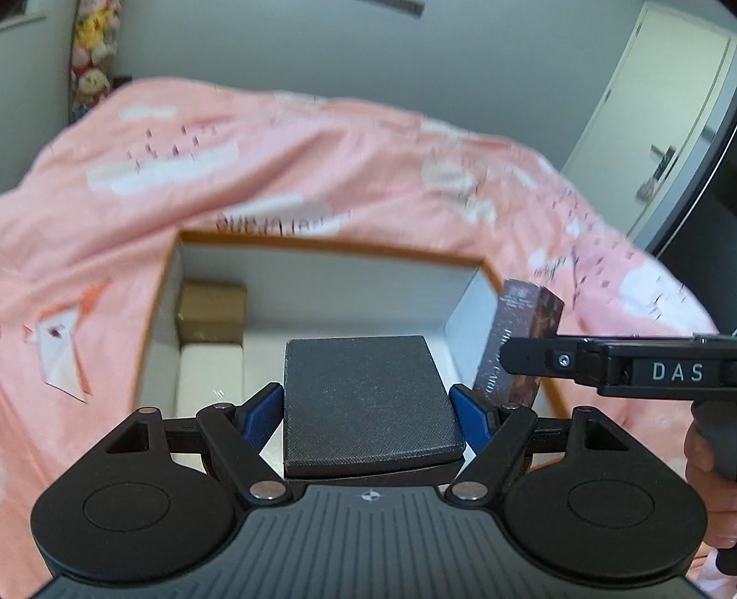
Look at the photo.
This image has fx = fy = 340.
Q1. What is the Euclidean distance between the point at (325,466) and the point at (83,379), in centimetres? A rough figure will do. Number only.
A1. 25

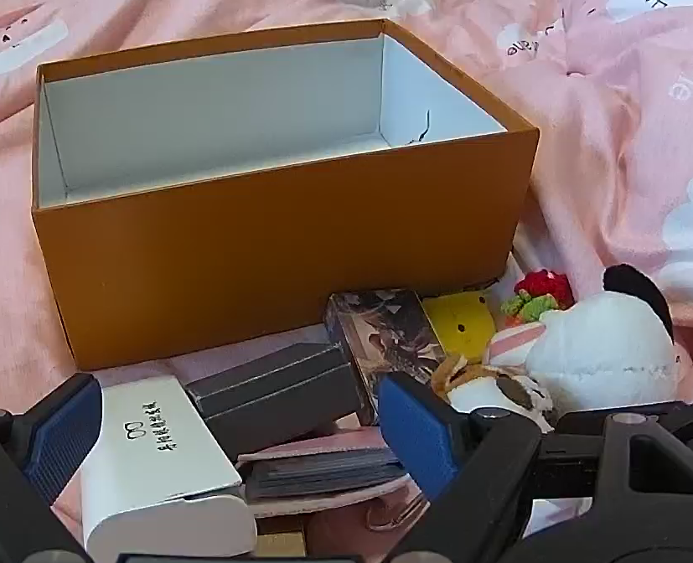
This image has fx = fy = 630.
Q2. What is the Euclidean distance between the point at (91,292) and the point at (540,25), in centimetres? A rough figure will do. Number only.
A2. 76

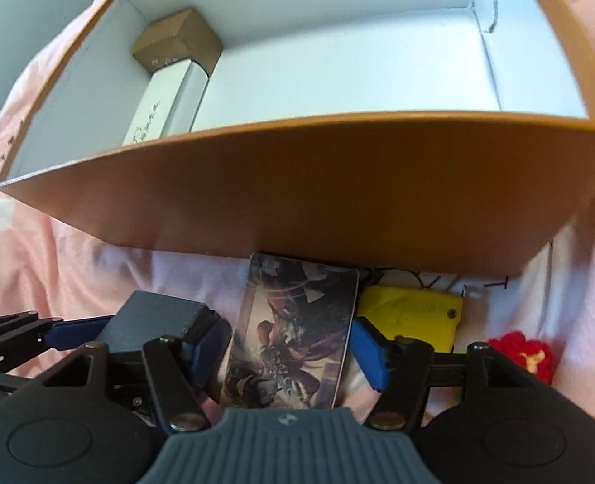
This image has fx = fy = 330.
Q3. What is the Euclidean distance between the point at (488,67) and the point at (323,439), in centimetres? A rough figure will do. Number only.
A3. 24

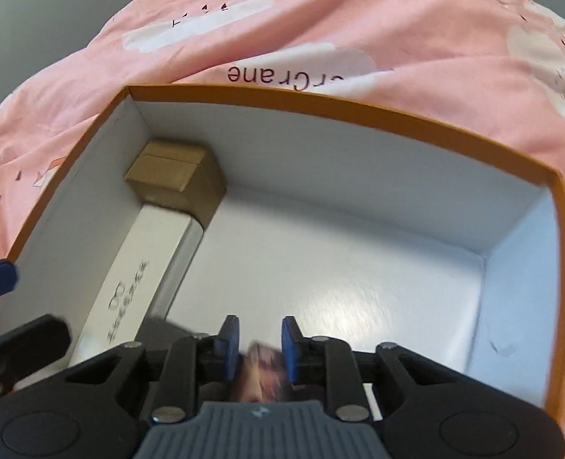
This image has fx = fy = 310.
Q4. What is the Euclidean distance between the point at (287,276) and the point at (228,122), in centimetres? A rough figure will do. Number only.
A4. 12

